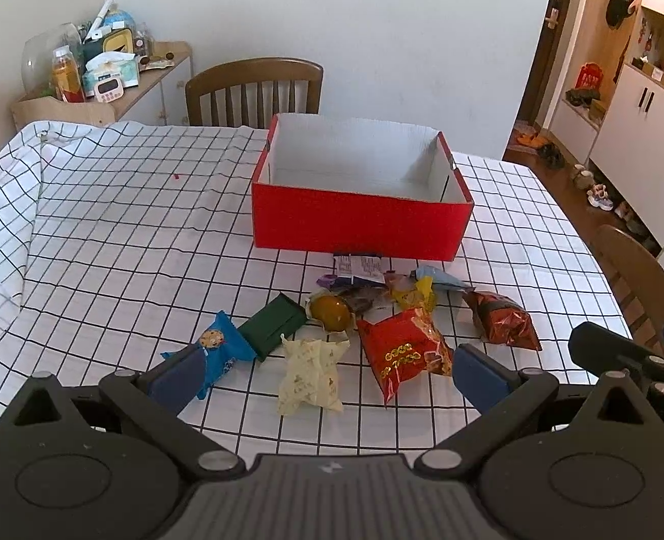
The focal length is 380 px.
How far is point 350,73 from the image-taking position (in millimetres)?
1256

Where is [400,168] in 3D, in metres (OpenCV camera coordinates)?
(0.121, -0.178, 0.652)

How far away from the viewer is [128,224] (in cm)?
53.0

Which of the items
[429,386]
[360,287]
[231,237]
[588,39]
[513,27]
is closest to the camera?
[429,386]

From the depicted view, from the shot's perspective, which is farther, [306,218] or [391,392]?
[306,218]

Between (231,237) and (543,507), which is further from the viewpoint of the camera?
(231,237)

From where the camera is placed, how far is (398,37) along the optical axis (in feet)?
3.777

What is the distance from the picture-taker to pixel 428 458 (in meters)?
0.061

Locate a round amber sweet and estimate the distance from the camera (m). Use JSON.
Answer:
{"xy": [328, 312], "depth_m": 0.419}

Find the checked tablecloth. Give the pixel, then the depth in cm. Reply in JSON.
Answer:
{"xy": [120, 243], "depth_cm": 50.1}

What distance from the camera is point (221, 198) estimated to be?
1.936 feet

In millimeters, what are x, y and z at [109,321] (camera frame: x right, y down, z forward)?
(-272, 65, 409)

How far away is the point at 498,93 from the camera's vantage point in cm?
128.4

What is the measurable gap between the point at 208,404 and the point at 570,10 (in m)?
3.453

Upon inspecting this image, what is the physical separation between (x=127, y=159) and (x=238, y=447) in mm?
597

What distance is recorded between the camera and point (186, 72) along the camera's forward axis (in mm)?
1136

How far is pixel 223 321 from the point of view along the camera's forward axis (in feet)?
1.289

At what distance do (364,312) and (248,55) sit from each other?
116.2cm

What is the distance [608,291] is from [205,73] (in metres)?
1.130
